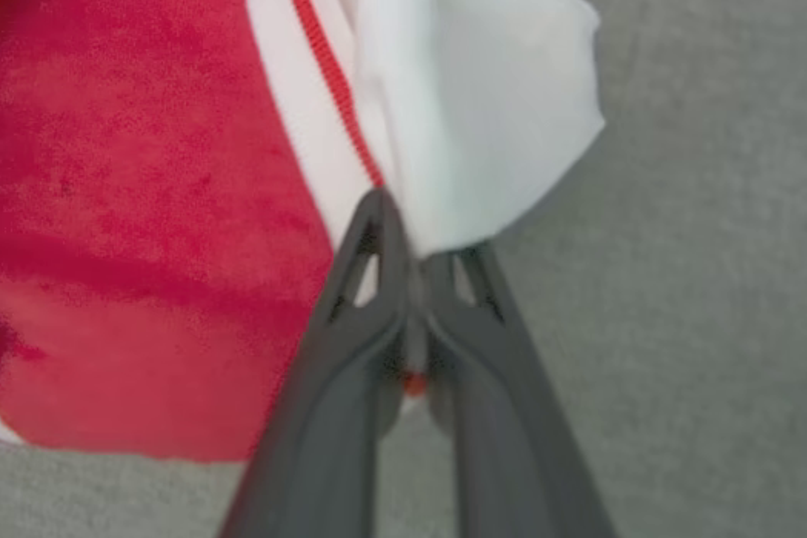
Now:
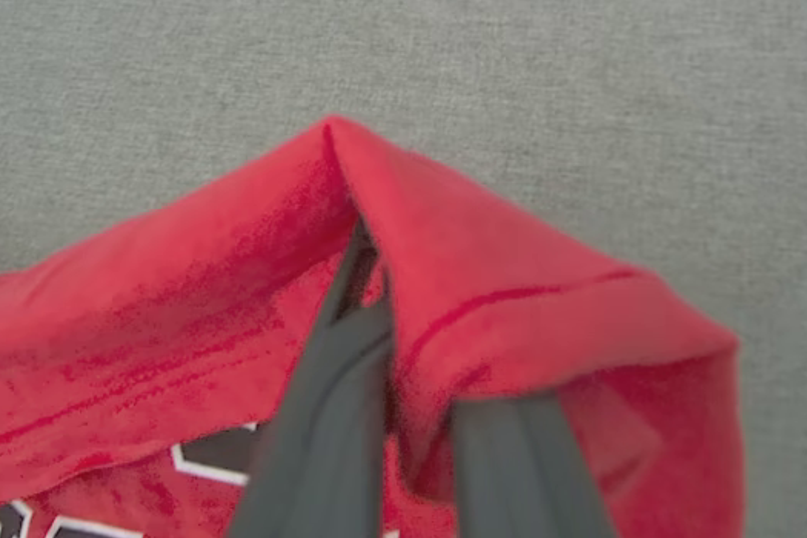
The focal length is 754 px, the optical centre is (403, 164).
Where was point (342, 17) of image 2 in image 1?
out of view
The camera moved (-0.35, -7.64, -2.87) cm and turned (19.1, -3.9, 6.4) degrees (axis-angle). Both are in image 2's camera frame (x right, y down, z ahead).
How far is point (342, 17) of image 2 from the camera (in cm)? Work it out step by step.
In image 1: out of view, so can't triangulate
Depth by eye ≈ 27.4 cm
